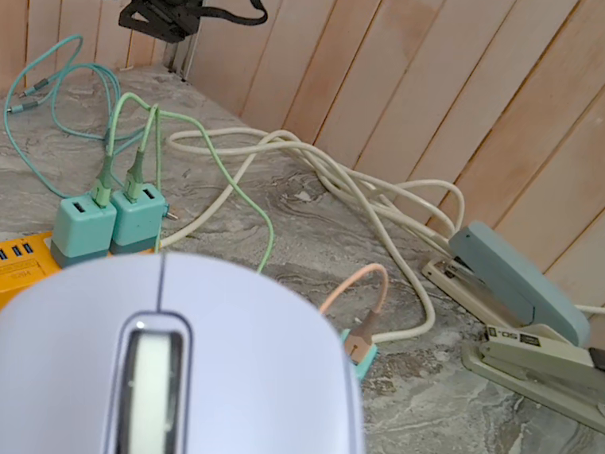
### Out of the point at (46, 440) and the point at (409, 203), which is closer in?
The point at (46, 440) is in front.

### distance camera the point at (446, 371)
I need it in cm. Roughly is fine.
Roughly 52 centimetres.

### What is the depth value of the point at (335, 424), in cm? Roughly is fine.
7 centimetres.

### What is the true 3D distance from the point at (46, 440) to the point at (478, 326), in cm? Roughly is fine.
Best guess: 58 centimetres.

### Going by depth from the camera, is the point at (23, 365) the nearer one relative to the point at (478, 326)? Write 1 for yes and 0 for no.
1

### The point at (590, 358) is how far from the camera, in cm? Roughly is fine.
Estimated at 53 centimetres.

